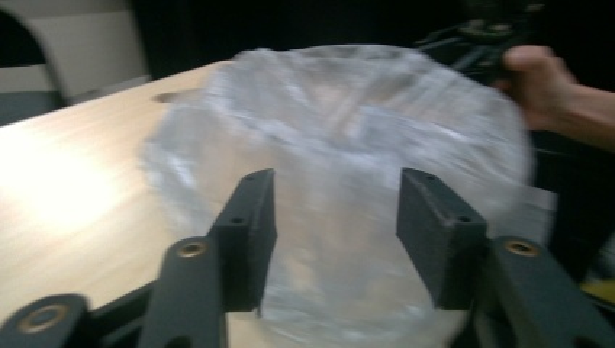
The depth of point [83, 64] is 1.92 m.
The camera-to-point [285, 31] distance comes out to 1.35 m.
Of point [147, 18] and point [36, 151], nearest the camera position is point [36, 151].
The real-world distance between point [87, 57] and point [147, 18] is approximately 0.58 m.
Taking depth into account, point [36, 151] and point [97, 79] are 2.00 m apart.
